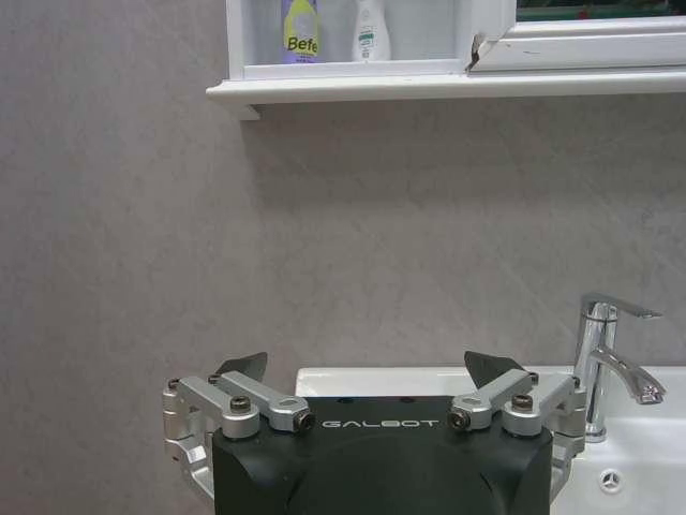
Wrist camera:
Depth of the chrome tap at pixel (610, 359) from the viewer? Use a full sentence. In camera coordinates, the chrome tap at pixel (610, 359) has a depth of 48.4 centimeters.
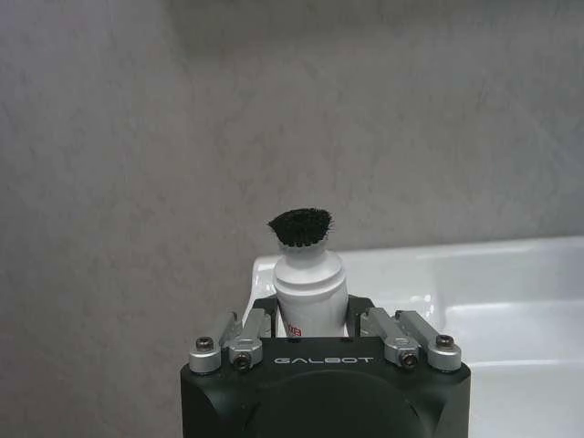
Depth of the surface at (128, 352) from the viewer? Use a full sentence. In camera coordinates, the surface at (128, 352) has a depth of 52.8 centimeters.
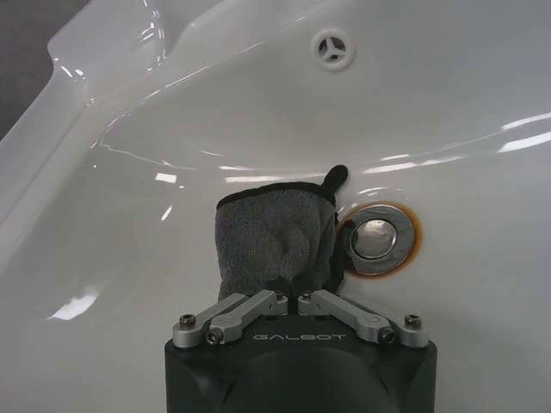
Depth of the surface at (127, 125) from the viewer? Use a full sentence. In camera coordinates, the surface at (127, 125) has a depth of 33.7 centimeters.
